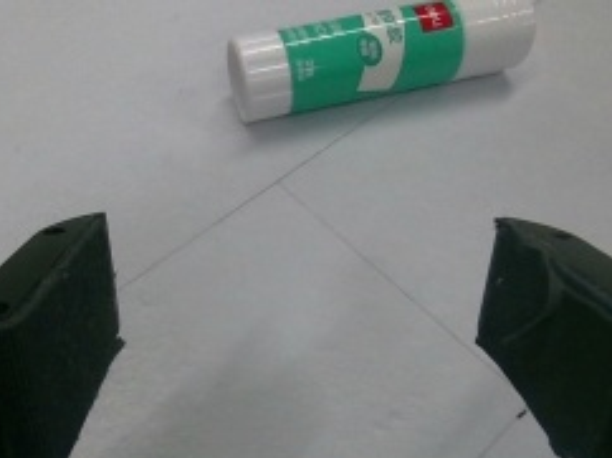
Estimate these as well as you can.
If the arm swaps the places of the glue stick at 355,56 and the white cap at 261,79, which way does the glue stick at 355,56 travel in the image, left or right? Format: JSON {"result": "left"}
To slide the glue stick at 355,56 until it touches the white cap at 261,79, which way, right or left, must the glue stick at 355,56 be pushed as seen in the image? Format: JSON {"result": "left"}
